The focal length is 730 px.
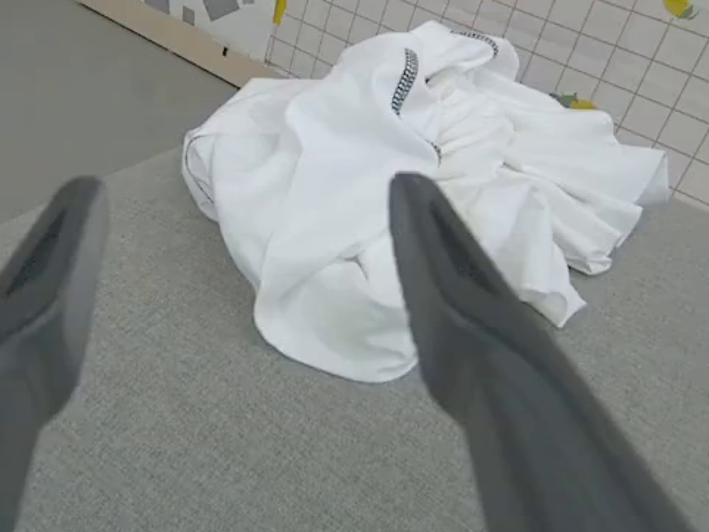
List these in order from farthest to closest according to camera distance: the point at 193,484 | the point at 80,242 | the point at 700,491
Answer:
the point at 700,491 → the point at 193,484 → the point at 80,242

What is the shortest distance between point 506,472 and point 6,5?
1655 mm

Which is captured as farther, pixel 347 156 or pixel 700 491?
pixel 347 156

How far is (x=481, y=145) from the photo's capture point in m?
0.44

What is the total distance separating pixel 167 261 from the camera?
1.190 ft

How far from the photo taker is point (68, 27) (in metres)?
1.41

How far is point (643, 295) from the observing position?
0.43m

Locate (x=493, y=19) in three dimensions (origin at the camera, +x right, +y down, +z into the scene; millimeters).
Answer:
(203, -363, 1071)

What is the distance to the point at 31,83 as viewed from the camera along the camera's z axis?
119.3cm

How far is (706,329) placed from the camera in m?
0.42

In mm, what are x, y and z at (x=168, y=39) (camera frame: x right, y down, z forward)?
(-376, -463, 1398)

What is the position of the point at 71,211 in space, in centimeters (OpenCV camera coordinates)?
(-4.0, -0.7, 9.7)

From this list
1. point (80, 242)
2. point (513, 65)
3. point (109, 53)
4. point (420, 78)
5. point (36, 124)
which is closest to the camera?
point (80, 242)

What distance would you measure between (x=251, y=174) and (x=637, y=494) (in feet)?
0.96

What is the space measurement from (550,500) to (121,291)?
29.9cm

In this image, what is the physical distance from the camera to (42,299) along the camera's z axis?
8.3 centimetres

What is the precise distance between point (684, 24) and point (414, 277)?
101.7cm

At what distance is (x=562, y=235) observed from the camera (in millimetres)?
433

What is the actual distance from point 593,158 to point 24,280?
42.1 centimetres

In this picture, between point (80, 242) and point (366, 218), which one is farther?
point (366, 218)

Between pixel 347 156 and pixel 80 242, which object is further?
pixel 347 156

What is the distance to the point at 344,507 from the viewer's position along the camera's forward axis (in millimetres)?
283

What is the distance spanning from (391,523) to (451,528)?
0.02 metres
